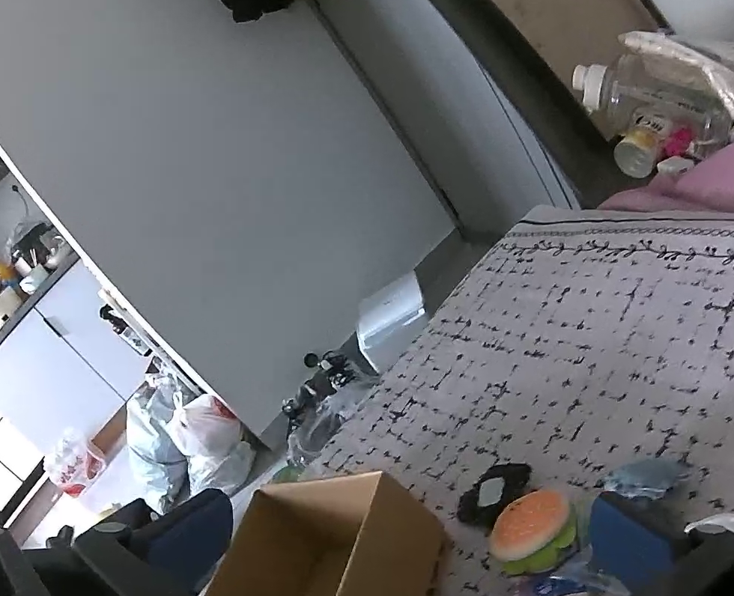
> what depth is the spot at <444, 341> at
About 0.61 metres.
> I'd like the distance from the camera to the spot at <699, 438>.
About 0.33 metres.
> From where this photo was taken, how far away is the spot at <277, 408>?
About 1.55 metres.
> Q: distance between the spot at <580, 466> and the spot at <277, 408>?
About 1.25 metres.
> quick q: the spot at <210, 339> under 1.1 metres from the cam? Reply YES or NO.
NO.
> Along the viewing direction, how far away is the spot at <276, 397>?
About 1.55 metres.
> What's the depth to the spot at <258, 457>?
About 1.55 metres.
> What's the camera depth reading for the spot at <580, 466>?
About 0.39 metres.
